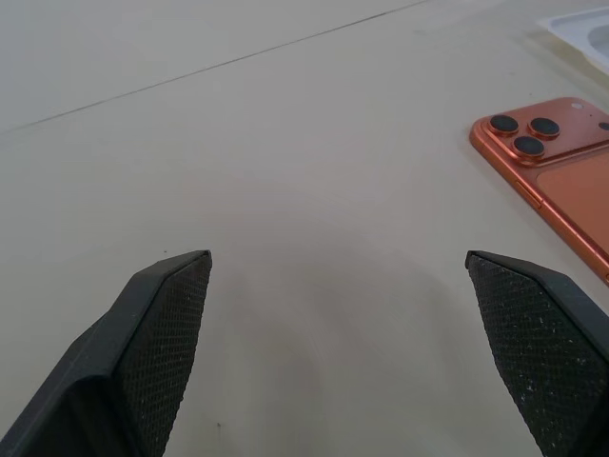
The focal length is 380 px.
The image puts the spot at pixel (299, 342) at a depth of 12 centimetres.
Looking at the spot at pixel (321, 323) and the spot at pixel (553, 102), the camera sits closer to the spot at pixel (321, 323).
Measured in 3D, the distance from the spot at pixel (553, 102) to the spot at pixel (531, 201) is 8 centimetres.
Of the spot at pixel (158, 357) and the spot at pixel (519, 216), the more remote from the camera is the spot at pixel (519, 216).
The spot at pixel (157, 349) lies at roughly 7 centimetres from the camera.
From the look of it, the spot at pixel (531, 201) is 17 centimetres from the camera.
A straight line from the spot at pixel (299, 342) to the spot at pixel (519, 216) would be 12 centimetres long.
